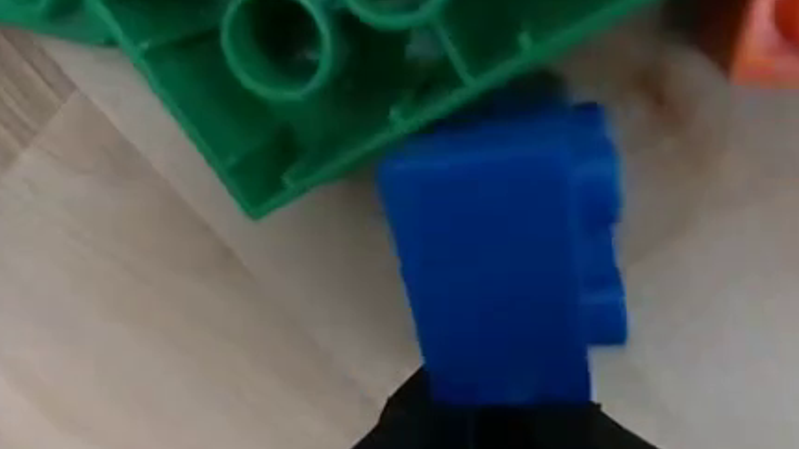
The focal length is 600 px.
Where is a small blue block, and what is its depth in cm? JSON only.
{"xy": [510, 255], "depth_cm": 7.2}
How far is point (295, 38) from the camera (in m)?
0.075
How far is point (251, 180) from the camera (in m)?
0.075
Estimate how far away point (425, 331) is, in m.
0.077
